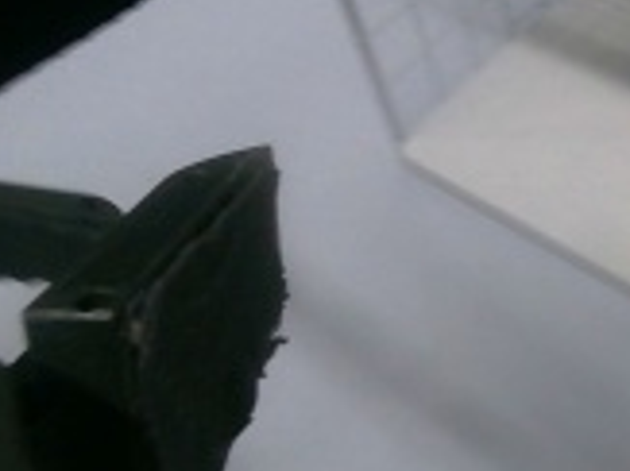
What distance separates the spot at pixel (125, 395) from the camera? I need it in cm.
7.2 cm or so.
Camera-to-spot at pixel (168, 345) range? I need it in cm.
7.6 cm.
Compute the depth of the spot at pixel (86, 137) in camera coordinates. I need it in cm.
Roughly 45.9 cm.
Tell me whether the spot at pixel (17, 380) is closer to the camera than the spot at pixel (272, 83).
yes
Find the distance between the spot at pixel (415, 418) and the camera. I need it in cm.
30.1 cm.
